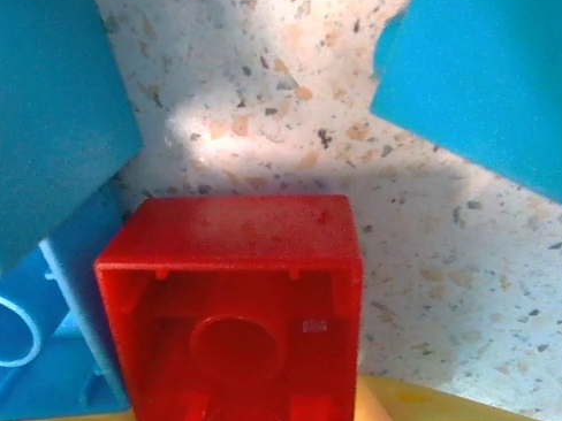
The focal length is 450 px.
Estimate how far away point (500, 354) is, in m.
0.083
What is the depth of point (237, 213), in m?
0.065
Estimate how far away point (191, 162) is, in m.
0.072
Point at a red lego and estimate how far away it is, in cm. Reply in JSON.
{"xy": [232, 293], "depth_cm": 5.9}
